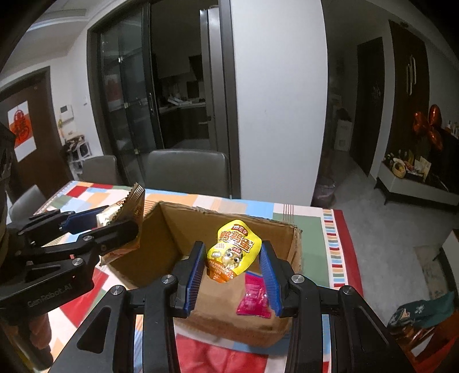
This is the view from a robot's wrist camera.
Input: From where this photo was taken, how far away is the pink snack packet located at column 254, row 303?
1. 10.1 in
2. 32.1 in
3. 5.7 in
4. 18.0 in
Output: 1.
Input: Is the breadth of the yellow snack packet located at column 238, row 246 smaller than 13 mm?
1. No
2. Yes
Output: 1.
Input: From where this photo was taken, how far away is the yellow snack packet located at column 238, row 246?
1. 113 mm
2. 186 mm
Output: 1.
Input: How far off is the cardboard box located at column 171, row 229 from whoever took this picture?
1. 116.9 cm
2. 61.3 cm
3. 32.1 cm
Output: 3.
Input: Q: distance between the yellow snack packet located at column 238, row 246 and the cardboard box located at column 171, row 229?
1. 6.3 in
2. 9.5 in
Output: 2.
